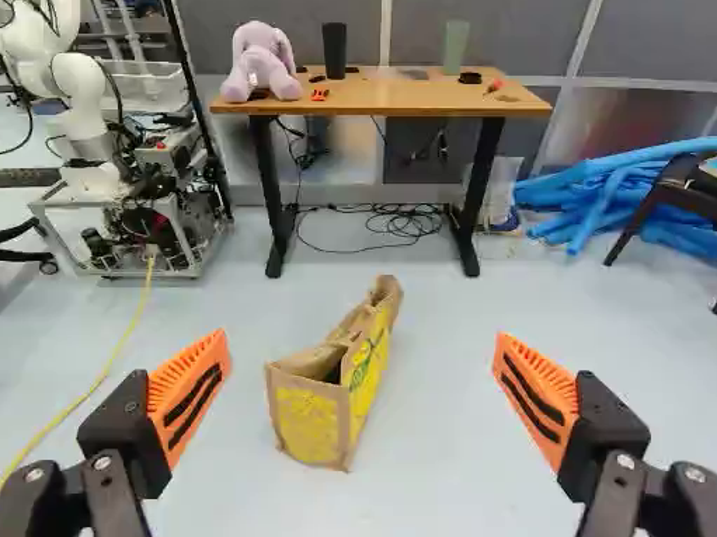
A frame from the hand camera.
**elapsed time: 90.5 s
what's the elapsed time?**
The elapsed time is 90.5 s.

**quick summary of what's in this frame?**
An open gripper with orange fingers faces a torn brown and yellow cardboard box on a lab floor, with a desk, a white robot arm and blue foam tubes behind.

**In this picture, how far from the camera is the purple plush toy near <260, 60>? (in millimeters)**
988 mm

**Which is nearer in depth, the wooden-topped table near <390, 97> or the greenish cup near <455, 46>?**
The wooden-topped table

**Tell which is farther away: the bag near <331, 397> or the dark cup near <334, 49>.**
The dark cup

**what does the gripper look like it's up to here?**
It looks like the open gripper is approaching the cardboard box on the floor, probably to pick it up.

